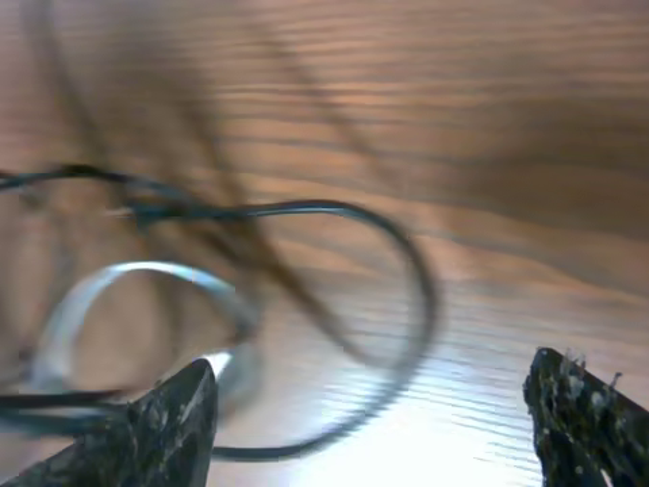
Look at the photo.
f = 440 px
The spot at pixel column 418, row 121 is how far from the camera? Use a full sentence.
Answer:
The distance from the camera to the spot at pixel column 418, row 121 is 20 centimetres.
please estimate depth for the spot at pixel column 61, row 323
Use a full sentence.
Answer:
Along the camera's viewing axis, the spot at pixel column 61, row 323 is 29 centimetres out.
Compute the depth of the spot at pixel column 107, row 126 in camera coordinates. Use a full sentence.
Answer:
From the look of it, the spot at pixel column 107, row 126 is 29 centimetres from the camera.
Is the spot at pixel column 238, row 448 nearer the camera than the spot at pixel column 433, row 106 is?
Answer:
No.
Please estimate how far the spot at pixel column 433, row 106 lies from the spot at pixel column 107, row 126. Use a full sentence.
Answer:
The Euclidean distance from the spot at pixel column 433, row 106 to the spot at pixel column 107, row 126 measures 21 centimetres.
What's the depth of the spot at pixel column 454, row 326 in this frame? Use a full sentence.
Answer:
The spot at pixel column 454, row 326 is at a depth of 18 centimetres.
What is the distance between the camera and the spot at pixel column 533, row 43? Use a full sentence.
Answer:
The distance from the camera to the spot at pixel column 533, row 43 is 18 centimetres.
